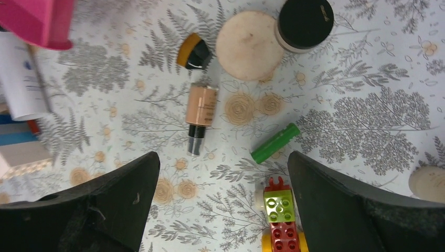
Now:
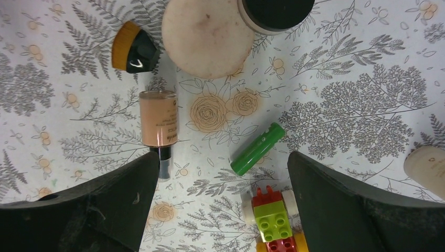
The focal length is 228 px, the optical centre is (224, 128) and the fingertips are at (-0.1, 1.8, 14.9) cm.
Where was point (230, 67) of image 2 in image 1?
[262, 73]
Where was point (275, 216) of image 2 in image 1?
[281, 199]
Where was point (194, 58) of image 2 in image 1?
[236, 63]
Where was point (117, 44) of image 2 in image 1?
[183, 47]
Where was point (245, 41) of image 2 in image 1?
[276, 55]
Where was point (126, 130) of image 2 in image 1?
[173, 114]
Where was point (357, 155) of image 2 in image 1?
[364, 165]
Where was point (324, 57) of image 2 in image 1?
[339, 76]
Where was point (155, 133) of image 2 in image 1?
[196, 113]
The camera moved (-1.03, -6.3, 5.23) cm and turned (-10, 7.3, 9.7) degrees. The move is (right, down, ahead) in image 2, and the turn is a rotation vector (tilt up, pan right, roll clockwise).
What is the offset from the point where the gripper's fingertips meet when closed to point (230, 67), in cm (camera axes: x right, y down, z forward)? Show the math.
Match in image 1: (262, 73)
Lens distortion: small
Corrected for the turn = (262, 73) rotated by (10, -7.3, -9.7) degrees = (220, 26)
Disparity in y = 26 − 67 = -41 px
Pixels from centre = 26 − 128 = -102 px
Depth = (focal length × move down − pixels from centre × move ahead) ÷ disparity = (228 × (-6.3) − (-102) × 5.23) ÷ (-41) = (-1436.4 − (-533.46)) ÷ (-41) = -902.94 ÷ (-41) = 22.0 cm
Right of the camera = (x − centre x) × depth ÷ focal length = (230 − 224) × 22.0 ÷ 228 = 0.6 cm
Down from the camera = (y − centre y) × depth ÷ focal length = (67 − 128) × 22.0 ÷ 228 = -5.9 cm
From the fingertips = (right, down, depth) − fingertips = (0.6, -5.9, 22.0) − (-0.1, 1.8, 14.9) = (0.7, -7.7, 7.1) cm
Would closing now pinch that exact spot? no
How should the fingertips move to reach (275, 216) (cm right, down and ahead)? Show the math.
Match in image 1: (281, 199)
Lens distortion: small
Corrected for the turn = (281, 199) rotated by (10, -7.3, -9.7) degrees = (257, 149)
Disparity in y = 149 − 216 = -67 px
Pixels from centre = 149 − 128 = 21 px
Depth = (focal length × move down − pixels from centre × move ahead) ÷ disparity = (228 × (-6.3) − 21 × 5.23) ÷ (-67) = (-1436.4 − 109.83) ÷ (-67) = -1546.23 ÷ (-67) = 23.1 cm
Right of the camera = (x − centre x) × depth ÷ focal length = (275 − 224) × 23.1 ÷ 228 = 5.2 cm
Down from the camera = (y − centre y) × depth ÷ focal length = (216 − 128) × 23.1 ÷ 228 = 8.9 cm
From the fingertips = (right, down, depth) − fingertips = (5.2, 8.9, 23.1) − (-0.1, 1.8, 14.9) = (5.3, 7.1, 8.2) cm
Would closing now pinch that exact spot? no
